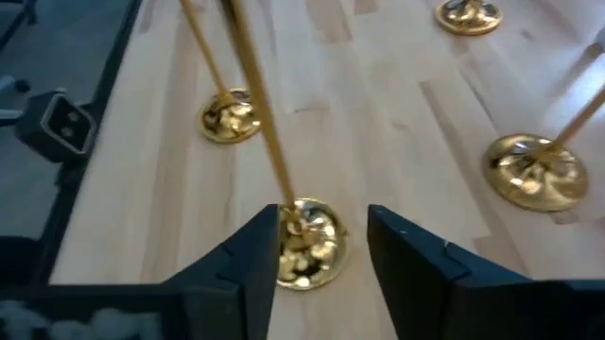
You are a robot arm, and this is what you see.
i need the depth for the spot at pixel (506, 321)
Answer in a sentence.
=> The distance between the lens and the spot at pixel (506, 321) is 1.9 inches.
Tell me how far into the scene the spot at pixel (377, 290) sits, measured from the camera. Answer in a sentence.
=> In this image, the depth of the spot at pixel (377, 290) is roughly 7.7 inches.
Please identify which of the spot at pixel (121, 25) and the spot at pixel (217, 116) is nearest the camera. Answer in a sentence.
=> Comparing the spot at pixel (121, 25) and the spot at pixel (217, 116), the smaller distance from the camera belongs to the spot at pixel (217, 116).
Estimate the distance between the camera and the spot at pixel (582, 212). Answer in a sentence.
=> The spot at pixel (582, 212) has a depth from the camera of 8.1 inches.
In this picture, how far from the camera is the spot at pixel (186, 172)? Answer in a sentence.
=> The spot at pixel (186, 172) is at a depth of 10.3 inches.
